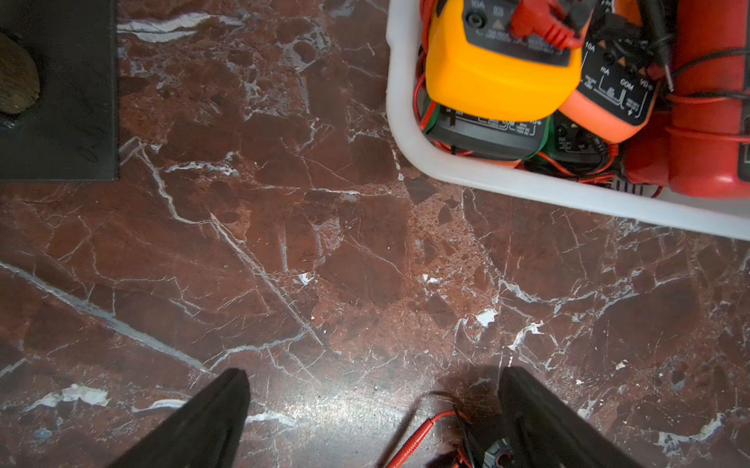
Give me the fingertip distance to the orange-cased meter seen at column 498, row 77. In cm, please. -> 12.2 centimeters
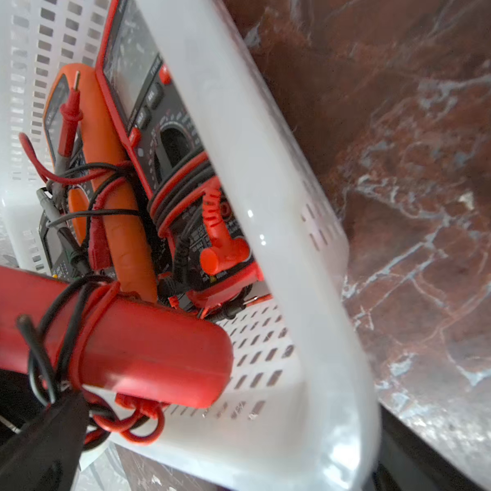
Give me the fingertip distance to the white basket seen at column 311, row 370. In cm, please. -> 5.1 centimeters
